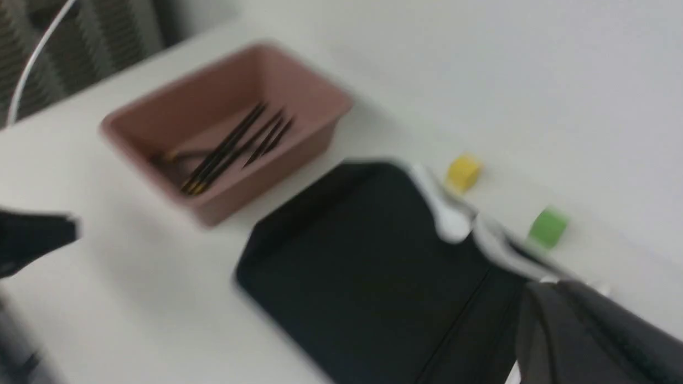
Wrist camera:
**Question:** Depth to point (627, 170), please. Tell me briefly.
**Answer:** 25.2 inches.

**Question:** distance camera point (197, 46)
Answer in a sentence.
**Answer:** The camera is 40.4 inches from point (197, 46).

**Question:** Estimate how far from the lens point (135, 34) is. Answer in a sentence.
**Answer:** I'd say 48.0 inches.

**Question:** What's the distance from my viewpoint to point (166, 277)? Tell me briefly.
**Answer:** Depth: 25.5 inches.

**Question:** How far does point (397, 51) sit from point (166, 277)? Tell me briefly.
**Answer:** 19.5 inches

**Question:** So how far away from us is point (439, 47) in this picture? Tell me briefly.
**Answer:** About 29.8 inches from the camera.

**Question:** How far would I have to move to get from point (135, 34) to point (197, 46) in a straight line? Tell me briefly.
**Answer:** Just about 11.4 inches.

